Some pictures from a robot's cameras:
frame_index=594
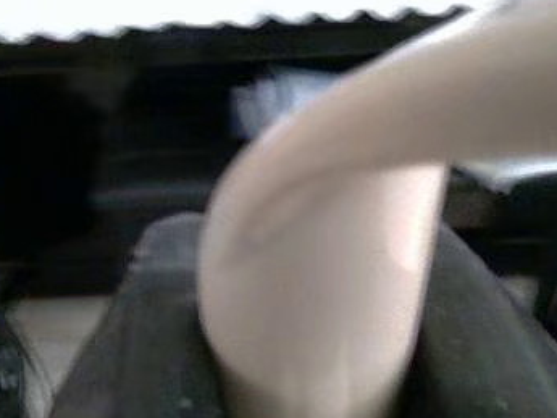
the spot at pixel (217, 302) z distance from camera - 2.4in
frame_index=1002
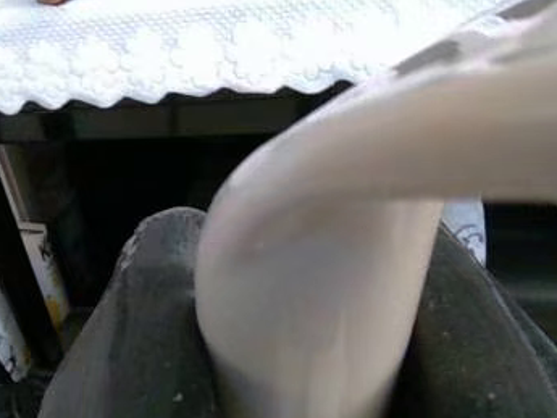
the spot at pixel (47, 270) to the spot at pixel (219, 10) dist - 27.8in
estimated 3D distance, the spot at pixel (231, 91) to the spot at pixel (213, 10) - 3.1in
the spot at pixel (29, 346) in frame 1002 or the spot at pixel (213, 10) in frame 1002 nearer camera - The spot at pixel (213, 10) in frame 1002
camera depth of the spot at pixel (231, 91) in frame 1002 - 26.0in
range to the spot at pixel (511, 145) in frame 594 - 2.5in
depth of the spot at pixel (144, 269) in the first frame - 2.8in
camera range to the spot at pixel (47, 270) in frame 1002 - 45.6in
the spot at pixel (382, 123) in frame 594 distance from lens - 2.7in
